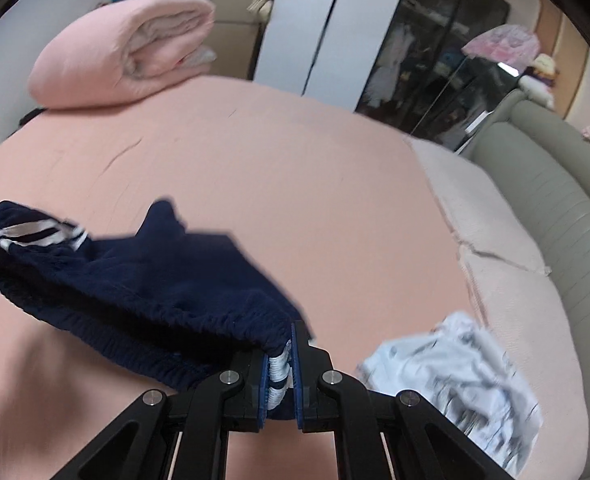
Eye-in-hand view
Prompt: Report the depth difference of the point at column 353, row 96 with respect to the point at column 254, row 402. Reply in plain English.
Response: The front-to-back separation from the point at column 254, row 402 back to the point at column 353, row 96 is 1547 mm.

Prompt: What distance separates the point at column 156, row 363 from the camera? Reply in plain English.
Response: Looking through the camera, the point at column 156, row 363 is about 129 mm away.

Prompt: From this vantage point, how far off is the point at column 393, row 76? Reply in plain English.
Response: From where the picture was taken, the point at column 393, row 76 is about 1470 mm away.

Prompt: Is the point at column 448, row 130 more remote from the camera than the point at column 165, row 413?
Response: yes

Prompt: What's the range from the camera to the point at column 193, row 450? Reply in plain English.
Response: The distance between the lens and the point at column 193, row 450 is 42 mm.

